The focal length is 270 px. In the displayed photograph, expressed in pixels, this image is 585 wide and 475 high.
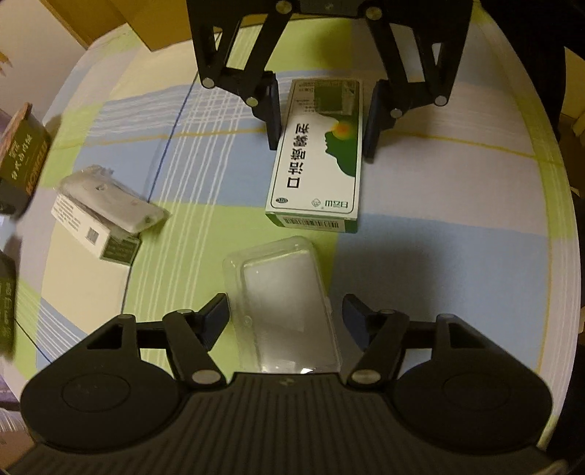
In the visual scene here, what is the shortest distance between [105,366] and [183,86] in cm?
30.3

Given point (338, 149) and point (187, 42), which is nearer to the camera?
point (338, 149)

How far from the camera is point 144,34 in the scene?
27.9cm

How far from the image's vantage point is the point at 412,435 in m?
0.04

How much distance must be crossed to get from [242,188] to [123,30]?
0.57 meters

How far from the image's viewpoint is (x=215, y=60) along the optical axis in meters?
0.12

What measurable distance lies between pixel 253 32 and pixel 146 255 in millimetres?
286

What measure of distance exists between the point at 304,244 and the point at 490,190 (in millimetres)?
146

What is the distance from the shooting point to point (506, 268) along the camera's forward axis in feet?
0.47

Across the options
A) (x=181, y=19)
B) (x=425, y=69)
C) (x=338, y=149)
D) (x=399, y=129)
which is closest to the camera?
(x=425, y=69)

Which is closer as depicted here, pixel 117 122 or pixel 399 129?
pixel 399 129

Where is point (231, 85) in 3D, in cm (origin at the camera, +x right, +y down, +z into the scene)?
(-3.2, -8.5, 13.9)

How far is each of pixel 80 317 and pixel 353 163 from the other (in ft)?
0.95

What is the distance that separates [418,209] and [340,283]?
7.4 cm

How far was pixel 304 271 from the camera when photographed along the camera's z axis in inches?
5.81

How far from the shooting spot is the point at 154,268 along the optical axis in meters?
0.21

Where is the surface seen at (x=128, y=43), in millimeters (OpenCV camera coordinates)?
(-303, -365, 362)

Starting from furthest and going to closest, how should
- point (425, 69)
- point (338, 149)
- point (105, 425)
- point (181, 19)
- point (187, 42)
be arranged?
point (187, 42) → point (181, 19) → point (338, 149) → point (425, 69) → point (105, 425)

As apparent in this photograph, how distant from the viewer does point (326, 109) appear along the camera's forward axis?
0.575 feet

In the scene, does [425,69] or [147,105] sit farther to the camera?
[147,105]

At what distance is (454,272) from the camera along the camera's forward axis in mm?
153

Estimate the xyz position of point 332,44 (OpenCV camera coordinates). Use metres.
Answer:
(0.049, -0.198, 0.233)

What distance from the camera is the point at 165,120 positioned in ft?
0.84
